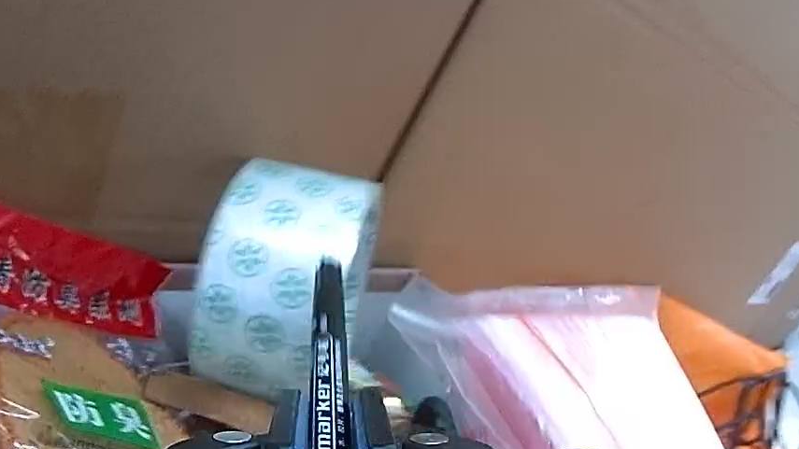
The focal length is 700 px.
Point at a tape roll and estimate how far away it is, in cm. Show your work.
Pixel: (283, 217)
Edges: (252, 392), (307, 169)
Span in the image = sqrt((307 - 252)**2 + (392 - 169)**2) = 230 px
True span ~ 7.7 cm
Distance from the camera = focal length * true span / span in the image = 700 * 7.7 / 230 = 23.4 cm
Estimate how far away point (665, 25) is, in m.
0.33
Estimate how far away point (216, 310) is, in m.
0.22
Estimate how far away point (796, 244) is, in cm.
63.7
